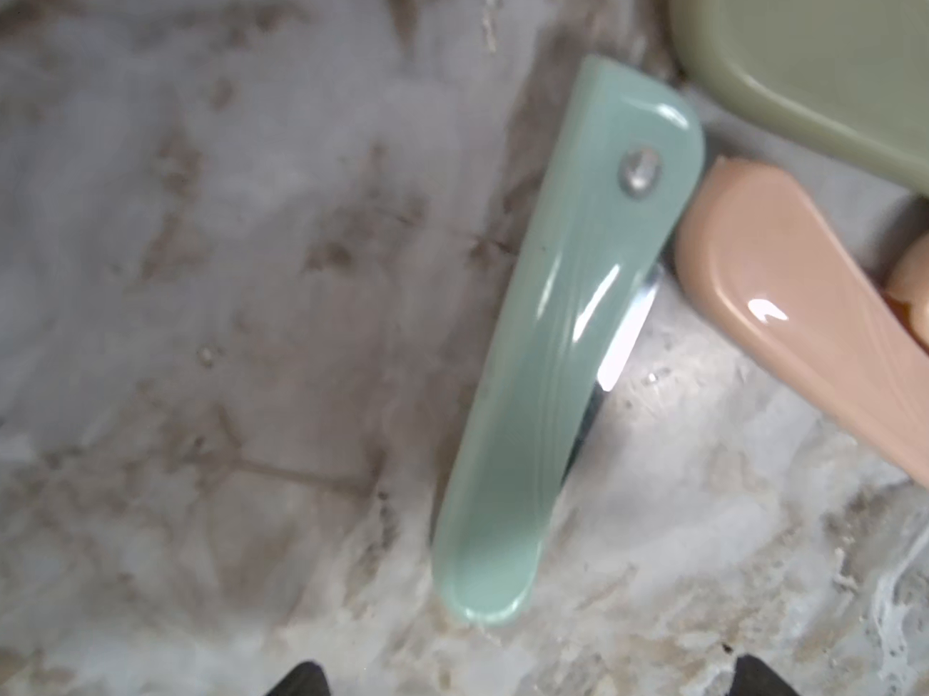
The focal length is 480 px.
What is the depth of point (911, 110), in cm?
7.2
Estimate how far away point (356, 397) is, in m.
0.09
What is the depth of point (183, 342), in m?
0.08
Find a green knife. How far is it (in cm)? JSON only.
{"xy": [621, 178], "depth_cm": 7.4}
